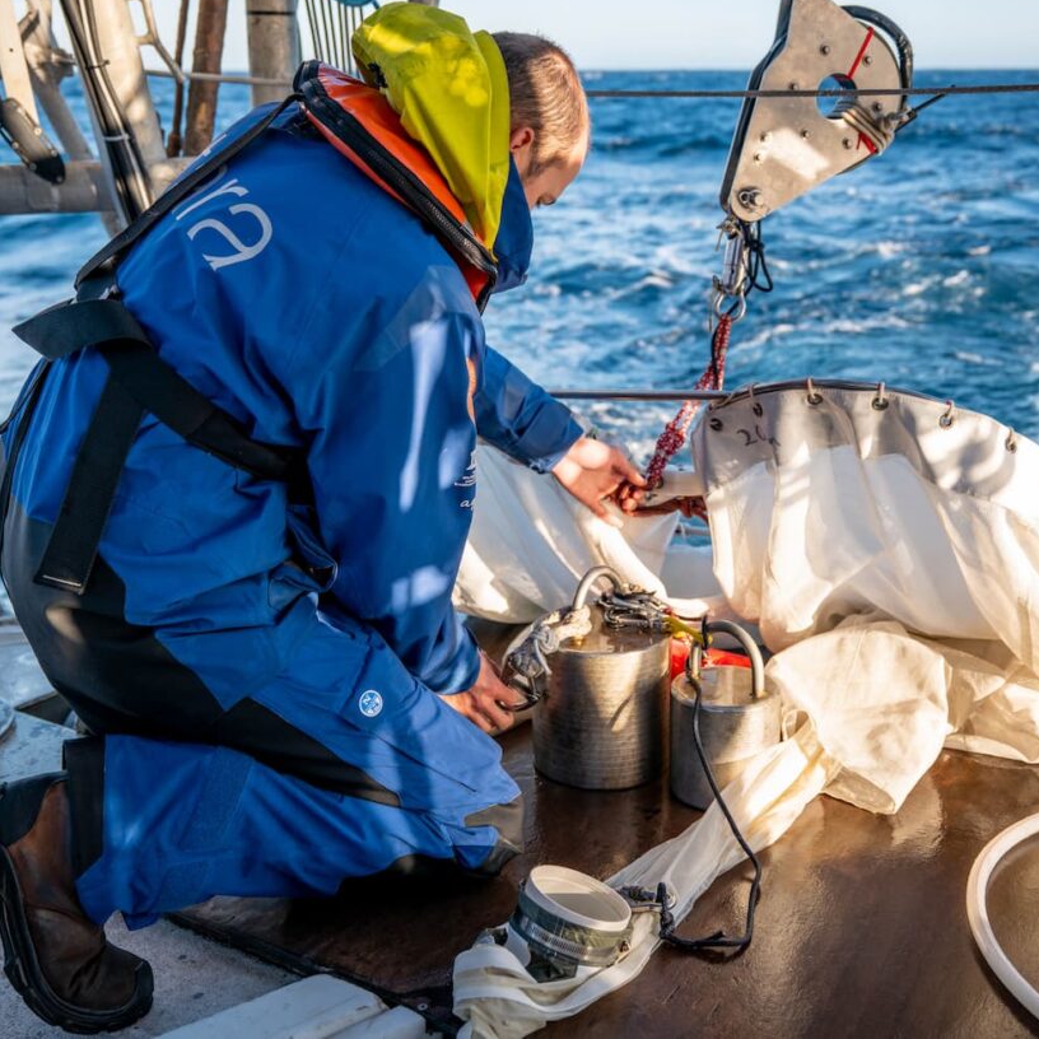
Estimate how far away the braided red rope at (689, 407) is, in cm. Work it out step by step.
Endpoints: (733, 321), (649, 488)
Actual size: about 42.2 cm
Size in pixels = sqrt((733 - 649)^2 + (488 - 321)^2) = 187 px
Focal length: about 1280 px
Distance = focal length * actual size / size in pixels = 1280 * 42.2 / 187 = 288.9 cm
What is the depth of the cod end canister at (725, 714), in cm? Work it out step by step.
Endpoints: (708, 622), (708, 808)
Actual size: about 34.0 cm
Size in pixels = 808 - 622 = 186 px
Distance = focal length * actual size / size in pixels = 1280 * 34.0 / 186 = 234.0 cm
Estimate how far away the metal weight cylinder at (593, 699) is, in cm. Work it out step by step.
Endpoints: (595, 607), (595, 791)
Actual size: about 34.7 cm
Size in pixels = 791 - 607 = 184 px
Distance = focal length * actual size / size in pixels = 1280 * 34.7 / 184 = 241.4 cm
